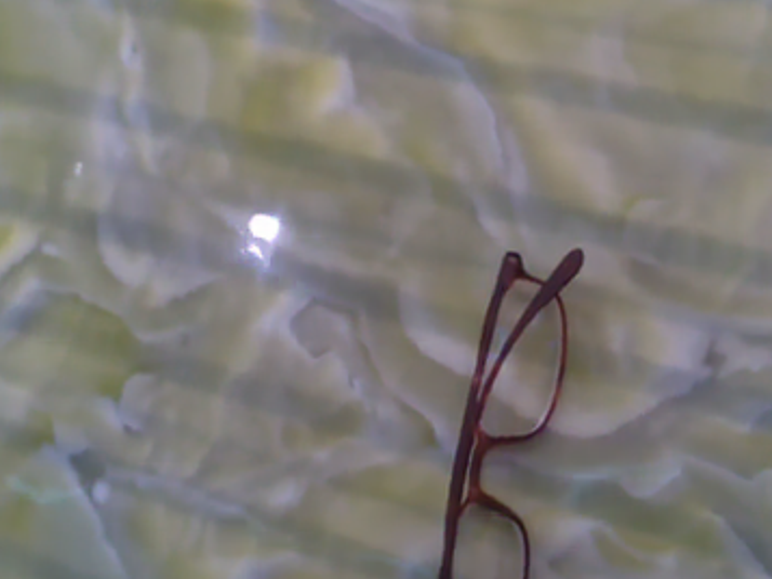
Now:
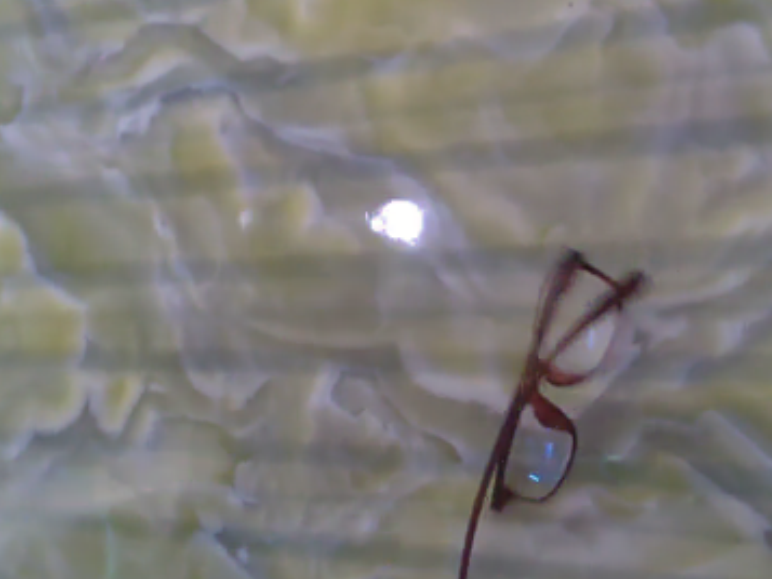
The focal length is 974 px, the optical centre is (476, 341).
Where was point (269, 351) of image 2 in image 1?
[224, 246]
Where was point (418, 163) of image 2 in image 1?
[496, 75]
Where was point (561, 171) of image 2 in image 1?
[673, 139]
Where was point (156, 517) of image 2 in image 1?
out of view
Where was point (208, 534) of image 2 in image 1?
[61, 454]
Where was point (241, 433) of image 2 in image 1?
[150, 337]
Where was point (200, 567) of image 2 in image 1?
[35, 490]
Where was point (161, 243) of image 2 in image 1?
[121, 74]
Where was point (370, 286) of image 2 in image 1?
[385, 203]
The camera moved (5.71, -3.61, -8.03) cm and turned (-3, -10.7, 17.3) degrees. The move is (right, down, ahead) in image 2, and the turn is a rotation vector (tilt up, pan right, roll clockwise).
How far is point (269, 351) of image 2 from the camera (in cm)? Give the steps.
Same point in image 1: (224, 246)
Lens distortion: small
Corrected for the turn = (224, 246) rotated by (3, 10.7, -17.3) degrees = (384, 249)
Disparity in x = 384 - 269 = 115 px
Pixels from centre = 384 - 476 = -92 px
Depth = (focal length * move right - pixels from centre * move ahead) / disparity = (974 * 5.71 - (-92) * (-8.03)) / 115 = (5561.54 - 738.76) / 115 = 4822.78 / 115 = 41.9 cm
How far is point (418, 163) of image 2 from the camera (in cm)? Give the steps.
Same point in image 1: (496, 75)
Lens distortion: small
Corrected for the turn = (496, 75) rotated by (3, 10.7, -17.3) degrees = (589, -6)
Disparity in x = 589 - 418 = 171 px
Pixels from centre = 589 - 476 = 113 px
Depth = (focal length * move right - pixels from centre * move ahead) / disparity = (974 * 5.71 - 113 * (-8.03)) / 171 = (5561.54 - (-907.39)) / 171 = 6468.93 / 171 = 37.8 cm
